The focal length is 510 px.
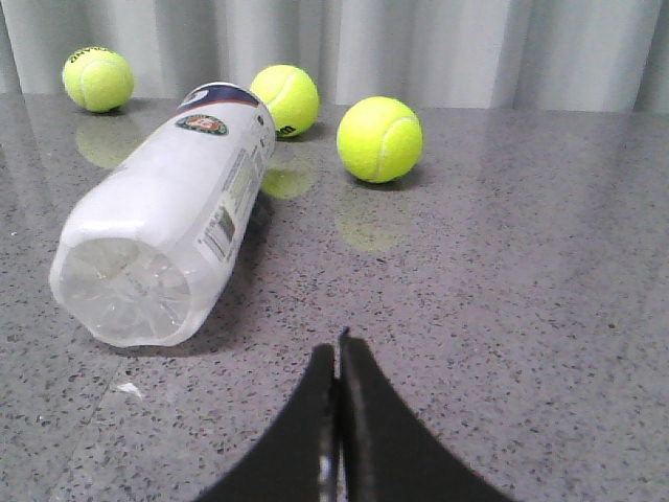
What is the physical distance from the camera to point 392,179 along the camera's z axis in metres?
0.409

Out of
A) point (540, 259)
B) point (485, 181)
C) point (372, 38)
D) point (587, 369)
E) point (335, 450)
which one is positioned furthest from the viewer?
point (372, 38)

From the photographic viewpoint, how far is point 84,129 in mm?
510

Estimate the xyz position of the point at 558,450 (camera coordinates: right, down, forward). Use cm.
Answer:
(8.7, 8.1, 19.9)

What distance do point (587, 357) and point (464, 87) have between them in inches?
17.54

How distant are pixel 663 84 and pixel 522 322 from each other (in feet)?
1.736

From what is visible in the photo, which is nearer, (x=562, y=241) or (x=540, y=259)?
(x=540, y=259)

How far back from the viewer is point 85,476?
18.3cm

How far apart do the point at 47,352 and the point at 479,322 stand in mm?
208

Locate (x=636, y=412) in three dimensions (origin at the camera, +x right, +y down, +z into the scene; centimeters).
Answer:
(12.7, 7.2, 21.7)

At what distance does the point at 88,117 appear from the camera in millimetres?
540

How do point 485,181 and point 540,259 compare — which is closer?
point 540,259

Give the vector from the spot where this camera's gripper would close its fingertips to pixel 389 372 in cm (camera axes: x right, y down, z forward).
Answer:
(2.3, 2.8, 11.5)

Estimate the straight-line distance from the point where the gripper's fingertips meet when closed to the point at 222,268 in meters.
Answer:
0.126

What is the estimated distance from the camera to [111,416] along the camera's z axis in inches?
8.12

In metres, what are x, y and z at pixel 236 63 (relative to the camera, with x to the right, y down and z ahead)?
(-0.114, -0.212, 0.624)

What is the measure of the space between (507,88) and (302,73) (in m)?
0.278

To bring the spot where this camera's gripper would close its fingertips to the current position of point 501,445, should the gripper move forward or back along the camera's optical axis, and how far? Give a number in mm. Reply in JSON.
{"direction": "forward", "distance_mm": 84}

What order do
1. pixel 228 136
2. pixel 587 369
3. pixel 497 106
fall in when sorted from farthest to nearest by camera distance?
pixel 497 106 > pixel 228 136 > pixel 587 369

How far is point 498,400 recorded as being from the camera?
0.220m

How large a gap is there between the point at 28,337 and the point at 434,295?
0.204 metres

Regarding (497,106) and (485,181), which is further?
(497,106)

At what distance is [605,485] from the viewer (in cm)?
18.7

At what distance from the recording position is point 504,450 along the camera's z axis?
198 millimetres

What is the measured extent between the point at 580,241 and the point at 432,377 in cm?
17.7

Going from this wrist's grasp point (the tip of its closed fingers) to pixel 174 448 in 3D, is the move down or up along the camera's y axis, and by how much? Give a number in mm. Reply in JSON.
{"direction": "down", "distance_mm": 46}

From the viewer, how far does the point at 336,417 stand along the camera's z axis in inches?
3.37
